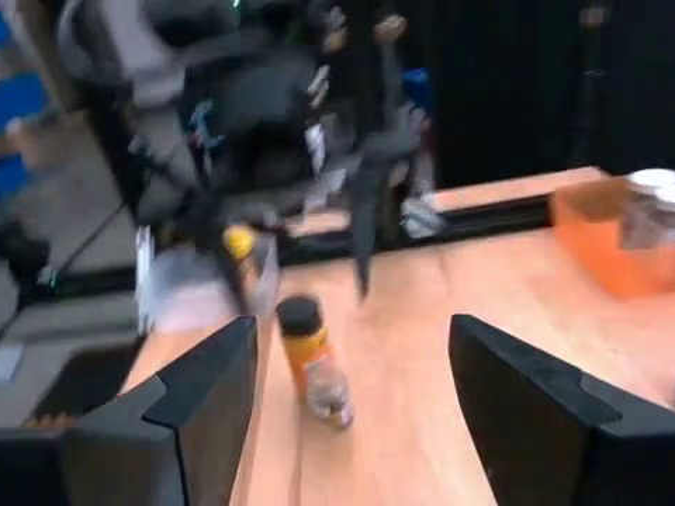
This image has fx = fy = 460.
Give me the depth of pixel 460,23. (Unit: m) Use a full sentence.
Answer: The distance between the lens and pixel 460,23 is 1.362 metres.
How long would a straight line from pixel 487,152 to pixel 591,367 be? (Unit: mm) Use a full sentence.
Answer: The vector from pixel 487,152 to pixel 591,367 has a length of 1174 millimetres.
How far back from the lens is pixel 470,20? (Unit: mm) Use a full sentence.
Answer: From the viewpoint of this photo, pixel 470,20 is 1342 millimetres away.
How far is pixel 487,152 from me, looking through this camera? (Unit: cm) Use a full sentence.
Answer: In camera coordinates, pixel 487,152 has a depth of 152.1 centimetres.
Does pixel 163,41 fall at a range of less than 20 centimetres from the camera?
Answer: no
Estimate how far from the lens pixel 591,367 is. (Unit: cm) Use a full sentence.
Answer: Pixel 591,367 lies at roughly 46.0 centimetres from the camera.
